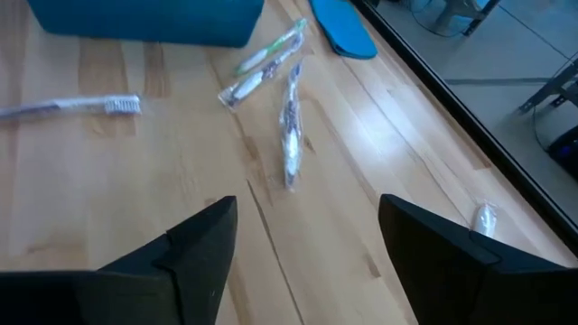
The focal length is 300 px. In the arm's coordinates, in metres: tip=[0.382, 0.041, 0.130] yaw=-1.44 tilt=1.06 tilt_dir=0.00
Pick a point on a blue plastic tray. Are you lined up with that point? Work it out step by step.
Blue plastic tray: pixel (145, 21)
Where the gripper would land if lowered straight down: (256, 304)
Gap right in the picture ≈ -0.153 m
Gap up in the picture ≈ 0.276 m
Picture right, in the arm's axes = (cos(yaw), sin(yaw)) = (cos(-1.44), sin(-1.44)) = (0.130, -0.991)
Picture up, in the arm's axes = (-sin(yaw), cos(yaw)) = (0.991, 0.130)
Move = gap right · picture right + gap up · picture up = -0.153 · (0.130, -0.991) + 0.276 · (0.991, 0.130) = (0.254, 0.188) m
Goal = tip + move = (0.382, 0.041) + (0.254, 0.188) = (0.636, 0.229) m
Length of the move = √(0.254² + 0.188²) = 0.316 m
Lined up (within 0.02 m)? 0.316 ≥ 0.02, so no
